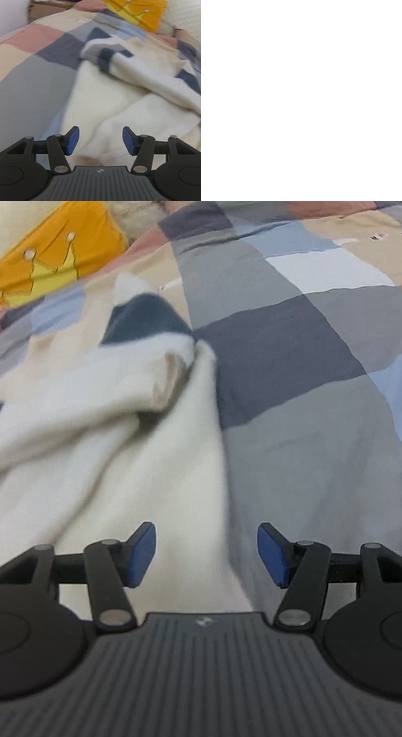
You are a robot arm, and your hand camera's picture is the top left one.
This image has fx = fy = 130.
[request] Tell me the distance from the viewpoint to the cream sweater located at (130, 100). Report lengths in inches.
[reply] 11.8 inches
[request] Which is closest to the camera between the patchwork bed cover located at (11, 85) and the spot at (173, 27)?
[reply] The patchwork bed cover located at (11, 85)
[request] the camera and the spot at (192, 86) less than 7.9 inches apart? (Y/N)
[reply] N
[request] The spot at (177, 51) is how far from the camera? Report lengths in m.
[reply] 0.745 meters
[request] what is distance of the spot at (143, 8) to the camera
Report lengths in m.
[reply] 0.822 meters
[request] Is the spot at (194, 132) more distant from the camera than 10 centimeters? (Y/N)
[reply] Y
